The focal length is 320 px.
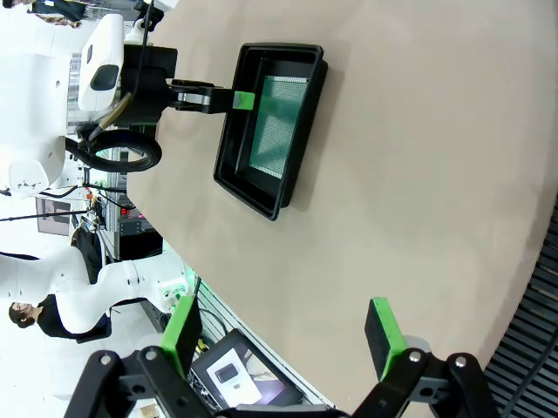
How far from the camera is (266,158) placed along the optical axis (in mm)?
380

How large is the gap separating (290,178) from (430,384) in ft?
0.886

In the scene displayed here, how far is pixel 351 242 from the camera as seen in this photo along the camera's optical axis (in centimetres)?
29.7

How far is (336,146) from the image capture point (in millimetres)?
302

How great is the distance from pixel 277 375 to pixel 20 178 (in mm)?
581

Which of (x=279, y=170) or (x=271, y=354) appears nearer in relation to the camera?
(x=279, y=170)

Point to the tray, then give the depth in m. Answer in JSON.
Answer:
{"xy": [228, 166], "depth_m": 0.398}

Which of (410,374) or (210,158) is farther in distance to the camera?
(210,158)

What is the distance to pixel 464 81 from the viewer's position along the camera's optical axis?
0.199 m

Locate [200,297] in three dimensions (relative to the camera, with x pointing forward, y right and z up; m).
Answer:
(0.840, -0.217, -0.227)

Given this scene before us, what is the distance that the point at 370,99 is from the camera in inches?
10.48

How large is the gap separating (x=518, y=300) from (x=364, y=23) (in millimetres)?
281

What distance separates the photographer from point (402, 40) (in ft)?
0.764

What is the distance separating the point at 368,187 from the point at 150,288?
0.745 metres

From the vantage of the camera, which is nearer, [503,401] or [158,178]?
[503,401]

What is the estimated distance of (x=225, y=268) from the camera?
47.2 cm

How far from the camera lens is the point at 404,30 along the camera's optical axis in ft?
0.753

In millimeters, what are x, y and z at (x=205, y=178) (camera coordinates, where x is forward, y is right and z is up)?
(500, -120, 63)
